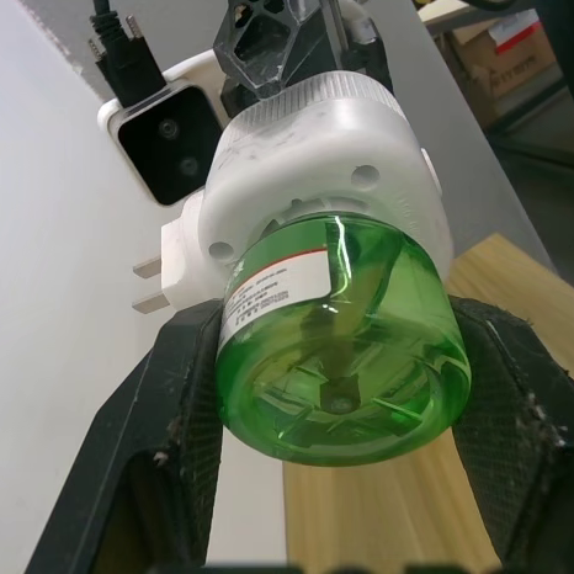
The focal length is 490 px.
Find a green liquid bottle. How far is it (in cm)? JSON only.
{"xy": [343, 370], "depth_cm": 7.4}
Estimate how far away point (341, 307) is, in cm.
6.9
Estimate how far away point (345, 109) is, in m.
0.10
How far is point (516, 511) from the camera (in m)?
0.07
